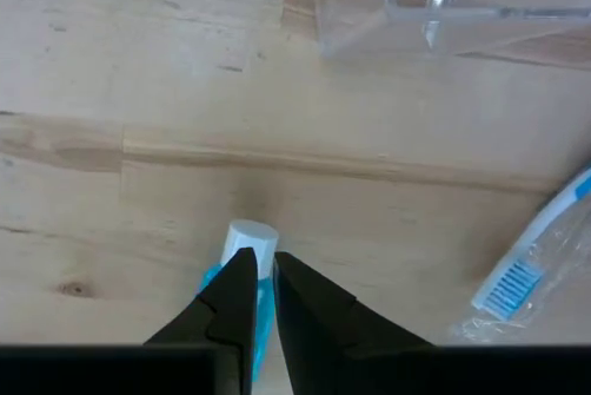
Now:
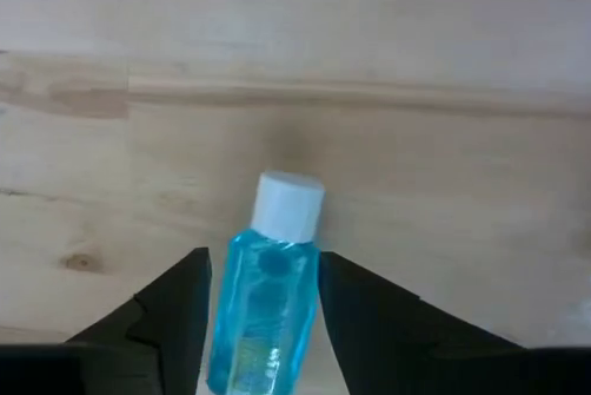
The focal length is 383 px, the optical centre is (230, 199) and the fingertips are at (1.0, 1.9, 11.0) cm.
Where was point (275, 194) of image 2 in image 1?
[240, 238]
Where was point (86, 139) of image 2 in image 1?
[84, 188]
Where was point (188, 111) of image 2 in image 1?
[172, 169]
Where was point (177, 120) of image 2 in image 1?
[162, 176]
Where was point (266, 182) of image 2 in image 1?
[233, 228]
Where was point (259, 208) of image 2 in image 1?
[227, 248]
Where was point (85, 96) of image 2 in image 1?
[84, 153]
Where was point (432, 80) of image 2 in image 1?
[361, 154]
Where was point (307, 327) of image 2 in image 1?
[265, 338]
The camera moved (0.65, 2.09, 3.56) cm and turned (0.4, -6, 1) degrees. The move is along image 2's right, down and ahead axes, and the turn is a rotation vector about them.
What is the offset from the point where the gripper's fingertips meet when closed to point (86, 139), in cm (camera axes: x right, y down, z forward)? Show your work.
Match in image 1: (84, 188)
Lens distortion: small
Corrected for the turn = (84, 188) rotated by (-0.4, 6, -1) degrees = (128, 193)
Shift in y = 193 - 139 = 54 px
Pixels from centre = 193 - 199 = -6 px
Depth = (focal length · move down - pixels from centre · move ahead) / shift = (383 · 2.09 - (-6) · 3.56) / 54 = (800.47 - (-21.36)) / 54 = 821.83 / 54 = 15.2 cm
Right of the camera = (x - centre x) · depth / focal length = (86 - 230) · 15.2 / 383 = -5.7 cm
Down from the camera = (y - centre y) · depth / focal length = (139 - 199) · 15.2 / 383 = -2.4 cm
From the fingertips = (right, down, depth) - fingertips = (-5.7, -2.4, 15.2) - (1.0, 1.9, 11.0) = (-6.7, -4.3, 4.2) cm
Between the fingers? no
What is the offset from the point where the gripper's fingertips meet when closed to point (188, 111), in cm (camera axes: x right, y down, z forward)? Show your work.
Match in image 1: (172, 169)
Lens distortion: small
Corrected for the turn = (172, 169) rotated by (-0.4, 6, -1) degrees = (212, 173)
Shift in y = 173 - 111 = 62 px
Pixels from centre = 173 - 199 = -26 px
Depth = (focal length · move down - pixels from centre · move ahead) / shift = (383 · 2.09 - (-26) · 3.56) / 62 = (800.47 - (-92.56)) / 62 = 893.03 / 62 = 14.4 cm
Right of the camera = (x - centre x) · depth / focal length = (188 - 230) · 14.4 / 383 = -1.6 cm
Down from the camera = (y - centre y) · depth / focal length = (111 - 199) · 14.4 / 383 = -3.3 cm
From the fingertips = (right, down, depth) - fingertips = (-1.6, -3.3, 14.4) - (1.0, 1.9, 11.0) = (-2.6, -5.2, 3.4) cm
Between the fingers? no
